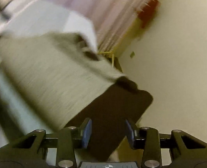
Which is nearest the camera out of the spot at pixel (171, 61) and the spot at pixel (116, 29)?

The spot at pixel (171, 61) is the nearer one.

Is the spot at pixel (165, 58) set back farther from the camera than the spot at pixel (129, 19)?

no

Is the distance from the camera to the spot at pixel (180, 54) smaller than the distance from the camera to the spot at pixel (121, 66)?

yes

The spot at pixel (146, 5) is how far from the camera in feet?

That's 4.5 feet.

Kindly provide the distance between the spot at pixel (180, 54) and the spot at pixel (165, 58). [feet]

Just about 0.5 feet.

